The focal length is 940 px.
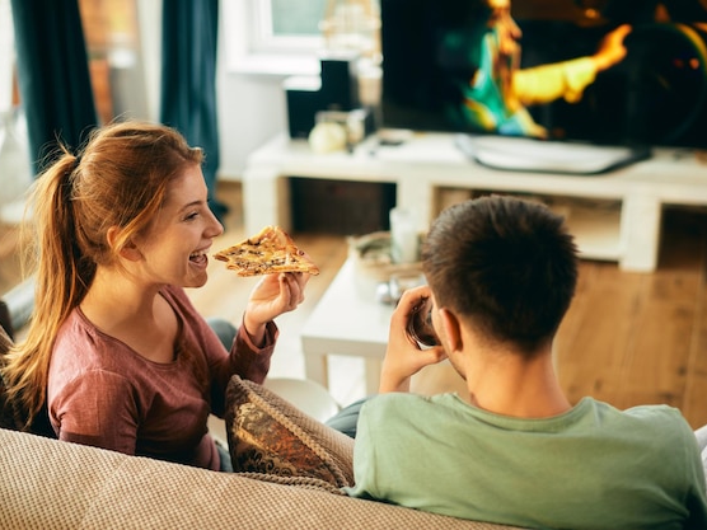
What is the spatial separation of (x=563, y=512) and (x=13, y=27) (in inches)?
103

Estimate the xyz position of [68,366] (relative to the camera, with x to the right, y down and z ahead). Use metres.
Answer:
(-0.47, 0.17, 1.55)

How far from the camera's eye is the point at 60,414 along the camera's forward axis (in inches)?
59.1

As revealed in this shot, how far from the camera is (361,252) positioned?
9.23ft

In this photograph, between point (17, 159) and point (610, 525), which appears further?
point (17, 159)

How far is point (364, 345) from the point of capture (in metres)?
2.50

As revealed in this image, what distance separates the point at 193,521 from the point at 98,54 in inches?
143

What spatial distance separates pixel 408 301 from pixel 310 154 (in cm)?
271

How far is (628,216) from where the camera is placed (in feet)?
12.6

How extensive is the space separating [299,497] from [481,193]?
10.7 ft

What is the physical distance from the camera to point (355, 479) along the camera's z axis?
4.27 feet

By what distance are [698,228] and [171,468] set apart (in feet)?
11.7

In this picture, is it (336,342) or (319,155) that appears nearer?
(336,342)

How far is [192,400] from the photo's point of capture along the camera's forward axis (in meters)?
1.72

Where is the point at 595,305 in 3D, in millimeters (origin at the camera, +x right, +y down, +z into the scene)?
(932, 157, 3623)

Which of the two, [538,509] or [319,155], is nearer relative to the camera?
[538,509]

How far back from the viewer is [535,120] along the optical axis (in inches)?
159

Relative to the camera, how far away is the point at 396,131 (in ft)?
14.5

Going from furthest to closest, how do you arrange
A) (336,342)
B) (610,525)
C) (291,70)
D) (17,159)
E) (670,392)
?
1. (291,70)
2. (17,159)
3. (670,392)
4. (336,342)
5. (610,525)

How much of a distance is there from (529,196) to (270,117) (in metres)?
1.42

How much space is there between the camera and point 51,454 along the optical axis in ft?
4.15

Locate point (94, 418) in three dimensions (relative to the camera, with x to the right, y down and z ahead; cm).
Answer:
(-41, 24, 148)

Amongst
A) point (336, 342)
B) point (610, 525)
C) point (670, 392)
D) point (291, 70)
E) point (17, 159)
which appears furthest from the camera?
point (291, 70)
